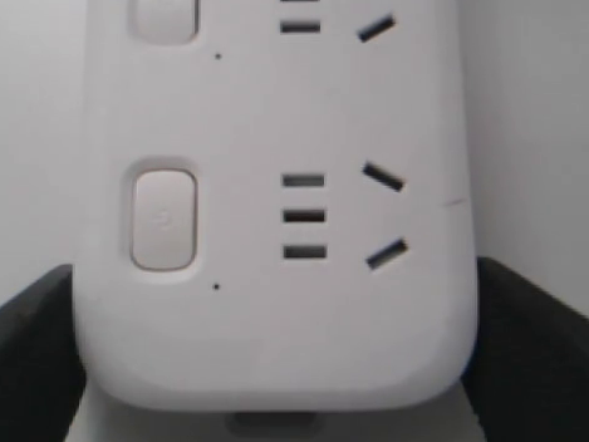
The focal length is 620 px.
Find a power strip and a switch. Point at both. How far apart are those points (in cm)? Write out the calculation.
Power strip: at (276, 254), depth ≈ 10.7 cm
Switch: at (165, 194), depth ≈ 11.0 cm
Offset in the image plane ≈ 2.2 cm
Depth offset = 11.0 - 10.7 = 0.3 cm
Straight-line distance = sqrt(offset in the image plane^2 + depth offset^2) = sqrt(2.2^2 + 0.3^2) = 2.2 cm
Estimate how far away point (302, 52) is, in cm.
11.6
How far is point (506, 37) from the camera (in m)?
0.147
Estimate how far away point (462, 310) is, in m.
0.105
